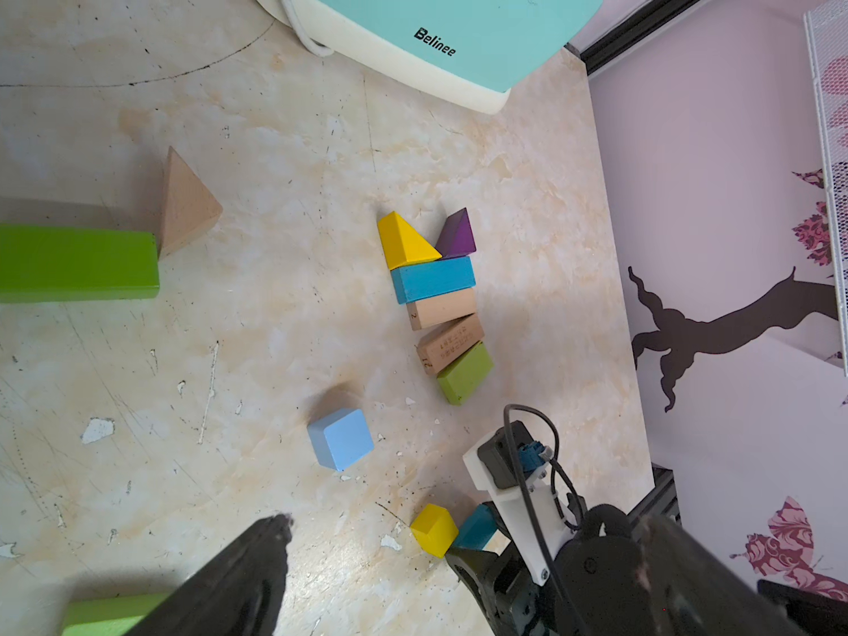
**Question:** In a top-to-bottom list of what's in the photo, would the green bar at (465, 373) be placed after the purple wedge at (457, 236)?
**Answer:** yes

**Question:** Cropping slivers off the image's upper edge, which object is lost sooner, the green bar at (465, 373) or the purple wedge at (457, 236)?
**Answer:** the purple wedge

